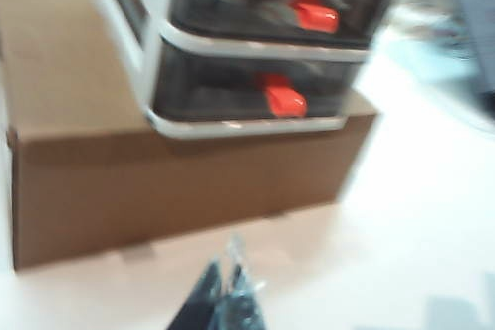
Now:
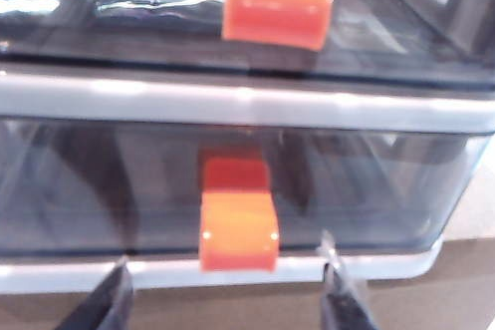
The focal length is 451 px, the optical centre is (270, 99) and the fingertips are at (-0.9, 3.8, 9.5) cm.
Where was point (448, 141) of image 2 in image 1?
[348, 66]
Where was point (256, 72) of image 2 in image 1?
[297, 39]
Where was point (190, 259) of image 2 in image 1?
[257, 119]
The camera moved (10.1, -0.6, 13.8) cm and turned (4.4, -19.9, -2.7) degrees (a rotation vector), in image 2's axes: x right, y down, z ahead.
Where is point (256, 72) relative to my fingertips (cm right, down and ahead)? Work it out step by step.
Same point in image 1: (297, 39)
Lens distortion: small
Without the rotation = (297, 39) rotated by (-4.4, 19.9, 2.7) degrees = (466, 76)
Parallax in x = 466 - 256 = 210 px
Pixels from centre = 466 - 270 = 196 px
Depth = (focal length * move right - pixels from centre * move ahead) / parallax = (451 * 10.1 - 196 * 13.8) / 210 = (4555.1 - 2704.8) / 210 = 1850.3 / 210 = 8.8 cm
Right of the camera = (x - centre x) * depth / focal length = (256 - 270) * 8.8 / 451 = -0.3 cm
Down from the camera = (y - centre y) * depth / focal length = (72 - 99) * 8.8 / 451 = -0.5 cm
From the fingertips = (right, down, depth) - fingertips = (-0.3, -0.5, 8.8) - (-0.9, 3.8, 9.5) = (0.6, -4.3, -0.7) cm
Between the fingers? no
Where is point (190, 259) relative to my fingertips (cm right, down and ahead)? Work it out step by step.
Same point in image 1: (257, 119)
Lens distortion: small
Without the rotation = (257, 119) rotated by (-4.4, 19.9, 2.7) degrees = (417, 159)
Parallax in x = 417 - 190 = 227 px
Pixels from centre = 417 - 270 = 147 px
Depth = (focal length * move right - pixels from centre * move ahead) / parallax = (451 * 10.1 - 147 * 13.8) / 227 = (4555.1 - 2028.6) / 227 = 2526.5 / 227 = 11.1 cm
Right of the camera = (x - centre x) * depth / focal length = (190 - 270) * 11.1 / 451 = -2.0 cm
Down from the camera = (y - centre y) * depth / focal length = (259 - 99) * 11.1 / 451 = 3.9 cm
From the fingertips = (right, down, depth) - fingertips = (-2.0, 3.9, 11.1) - (-0.9, 3.8, 9.5) = (-1.1, 0.1, 1.6) cm
Between the fingers? maybe
